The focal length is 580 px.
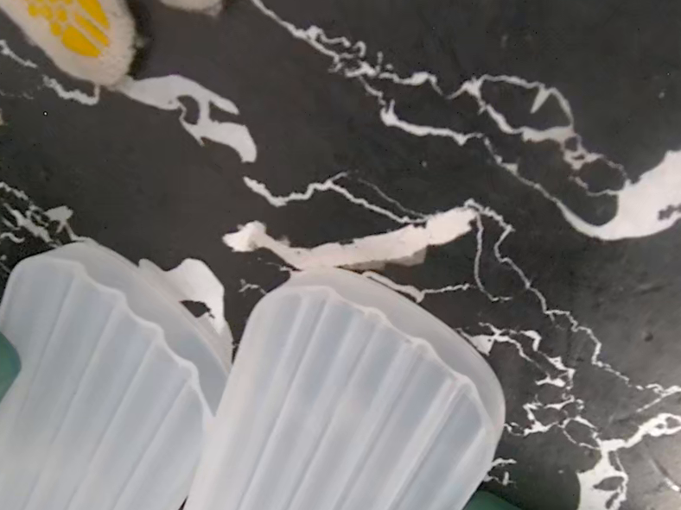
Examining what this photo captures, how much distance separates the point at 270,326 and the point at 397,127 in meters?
0.06

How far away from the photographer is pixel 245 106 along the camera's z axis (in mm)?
167

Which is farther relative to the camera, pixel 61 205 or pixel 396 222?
pixel 61 205

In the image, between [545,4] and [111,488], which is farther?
[111,488]

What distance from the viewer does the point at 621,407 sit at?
0.14m

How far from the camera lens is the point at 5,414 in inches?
8.85

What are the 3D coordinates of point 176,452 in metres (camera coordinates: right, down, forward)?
(-0.055, 0.064, 0.203)

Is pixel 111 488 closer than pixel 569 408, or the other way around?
pixel 569 408

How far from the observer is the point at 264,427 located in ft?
0.59

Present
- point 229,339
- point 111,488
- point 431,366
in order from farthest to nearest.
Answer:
point 111,488
point 229,339
point 431,366

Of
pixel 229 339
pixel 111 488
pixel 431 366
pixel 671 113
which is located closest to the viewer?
pixel 671 113

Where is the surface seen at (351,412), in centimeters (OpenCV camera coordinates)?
(0.3, 4.2, 16.2)

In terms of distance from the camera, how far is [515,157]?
5.50 inches

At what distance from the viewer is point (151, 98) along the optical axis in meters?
0.18

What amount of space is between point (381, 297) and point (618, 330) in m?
0.06

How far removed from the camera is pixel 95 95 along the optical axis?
18.7cm

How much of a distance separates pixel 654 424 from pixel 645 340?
2.3 centimetres

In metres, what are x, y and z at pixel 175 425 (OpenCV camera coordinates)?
(-0.053, 0.054, 0.198)

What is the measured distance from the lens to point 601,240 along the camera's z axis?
0.14 m

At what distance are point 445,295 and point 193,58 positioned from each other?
0.288ft

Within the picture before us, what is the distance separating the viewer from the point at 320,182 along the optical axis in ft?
0.54

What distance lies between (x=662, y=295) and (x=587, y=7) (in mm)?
63

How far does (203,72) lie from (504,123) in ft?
0.27
